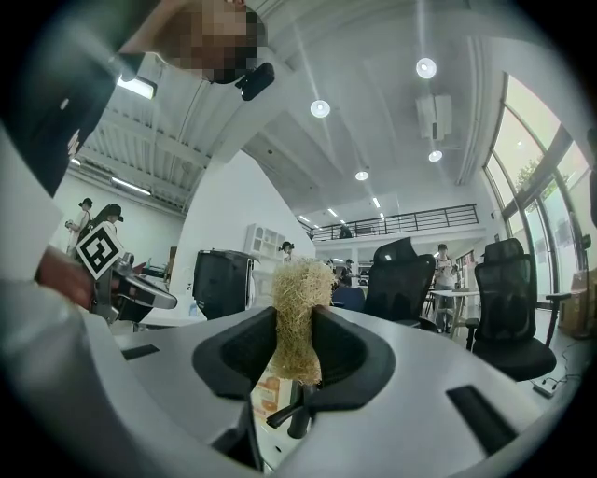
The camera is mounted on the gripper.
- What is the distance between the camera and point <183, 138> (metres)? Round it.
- 1.6 m
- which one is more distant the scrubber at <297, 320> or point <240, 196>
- point <240, 196>
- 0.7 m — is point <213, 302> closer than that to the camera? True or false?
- false
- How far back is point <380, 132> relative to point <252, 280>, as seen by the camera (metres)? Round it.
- 2.1 m
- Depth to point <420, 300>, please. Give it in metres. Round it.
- 0.6 m
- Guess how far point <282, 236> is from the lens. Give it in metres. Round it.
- 3.6 m
